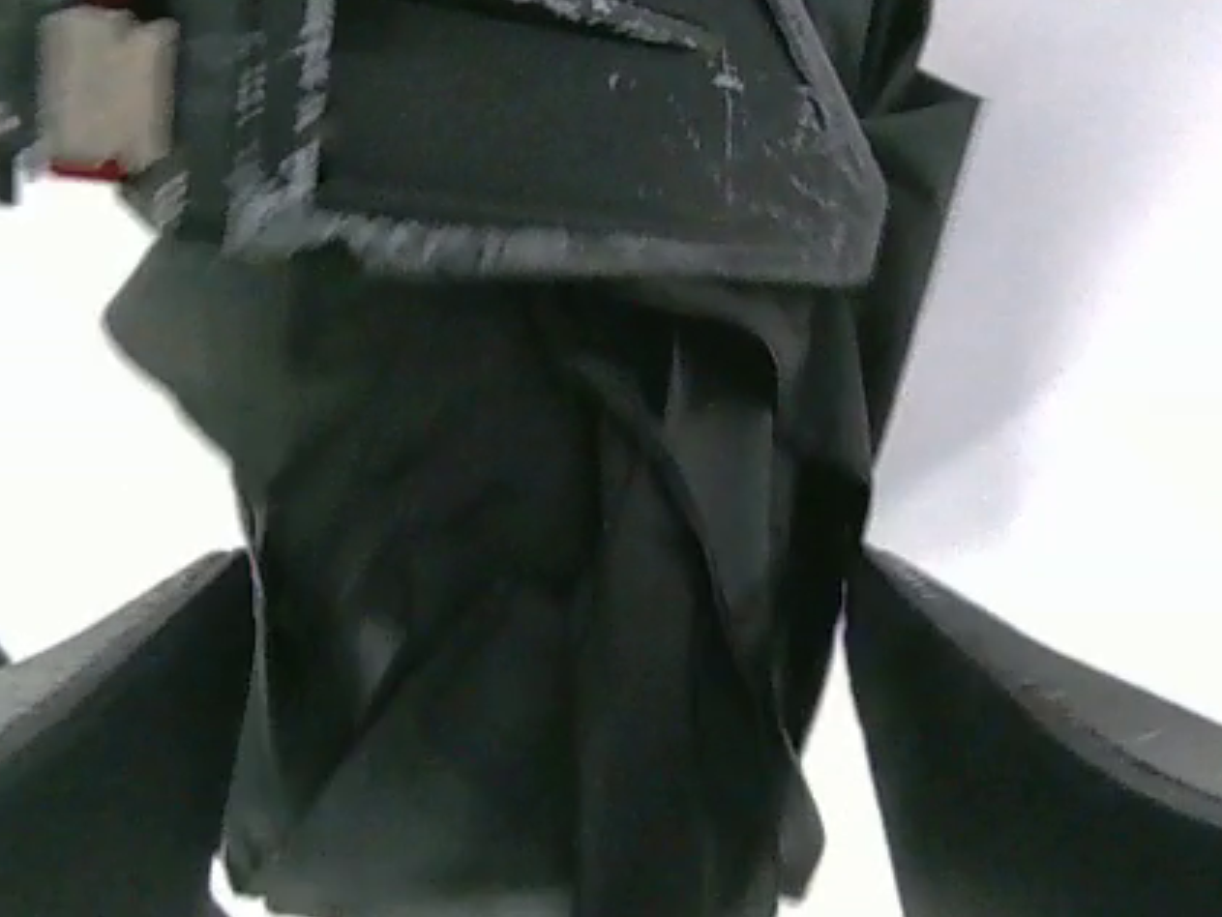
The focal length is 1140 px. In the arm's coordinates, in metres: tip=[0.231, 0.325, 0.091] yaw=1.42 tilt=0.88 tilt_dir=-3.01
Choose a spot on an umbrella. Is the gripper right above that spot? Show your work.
Umbrella: at (541, 367)
Spot straight below the gripper: (549, 574)
Offset right in the image ≈ 0.008 m
Offset up in the image ≈ 0.027 m
Image right, in the arm's axes = (cos(yaw), sin(yaw)) = (cos(1.42), sin(1.42)) = (0.150, 0.989)
Image up, in the arm's axes = (-sin(yaw), cos(yaw)) = (-0.989, 0.150)
Move = offset right * image right + offset up * image up = 0.008 * (0.150, 0.989) + 0.027 * (-0.989, 0.150) = (-0.026, 0.012) m
Goal = tip + move = (0.231, 0.325) + (-0.026, 0.012) = (0.205, 0.337) m
Distance to move = sqrt((-0.026)^2 + 0.012^2) = 0.029 m
Lined up (within 0.02 m)? 0.029 >= 0.02, so no
